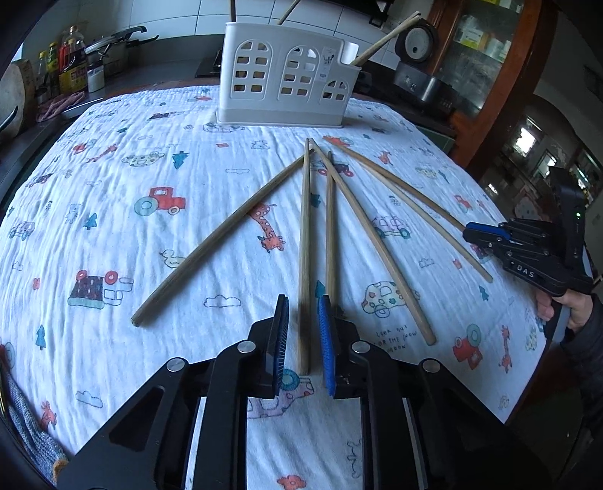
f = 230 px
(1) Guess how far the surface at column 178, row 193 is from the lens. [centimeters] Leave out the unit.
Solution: 17.1
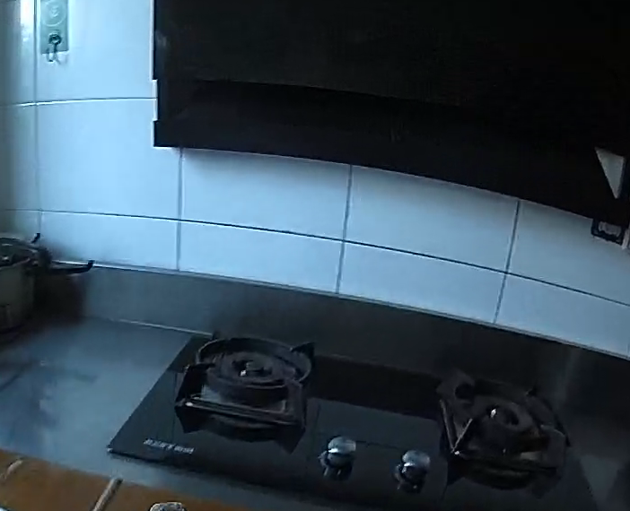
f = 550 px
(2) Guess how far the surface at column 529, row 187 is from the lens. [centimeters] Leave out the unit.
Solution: 95.8
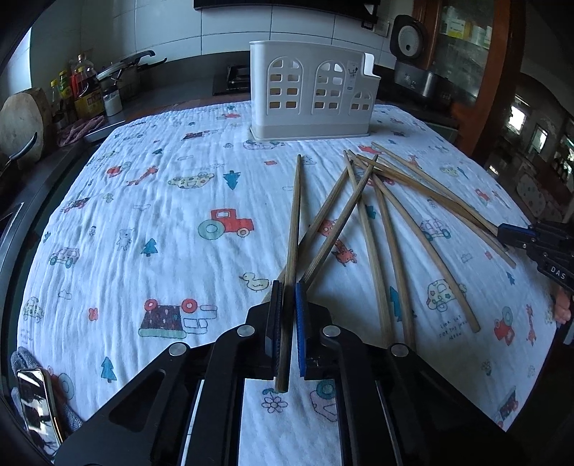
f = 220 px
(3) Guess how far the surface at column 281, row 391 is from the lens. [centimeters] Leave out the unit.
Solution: 9.6
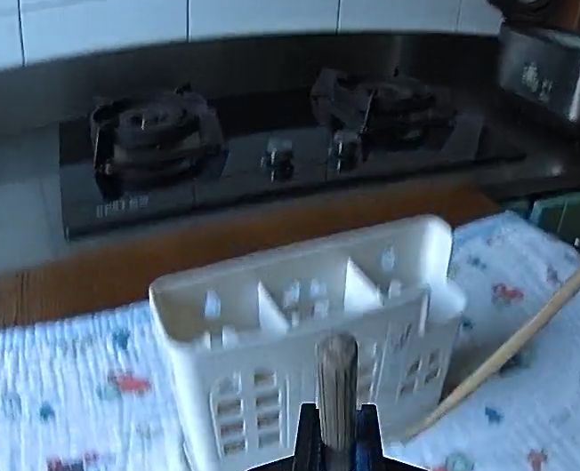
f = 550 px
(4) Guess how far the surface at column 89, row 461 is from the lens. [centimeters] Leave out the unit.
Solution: 35.6
